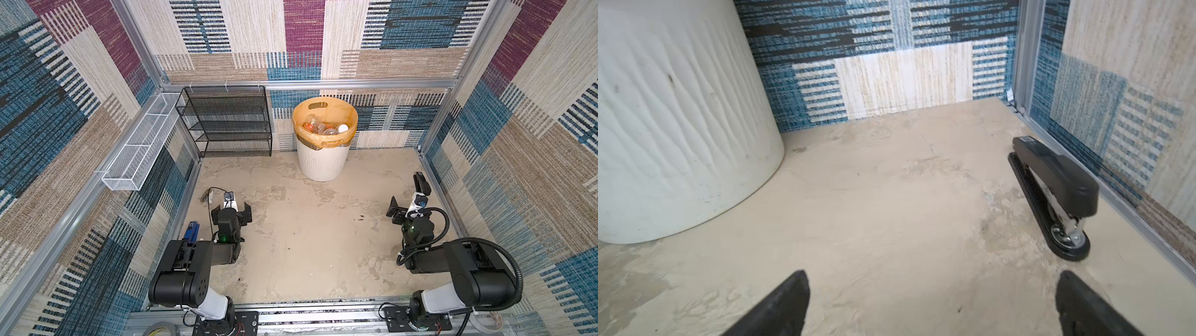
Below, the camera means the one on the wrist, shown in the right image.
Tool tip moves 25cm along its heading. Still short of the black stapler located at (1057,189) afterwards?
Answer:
No
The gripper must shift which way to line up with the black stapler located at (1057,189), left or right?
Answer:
Right
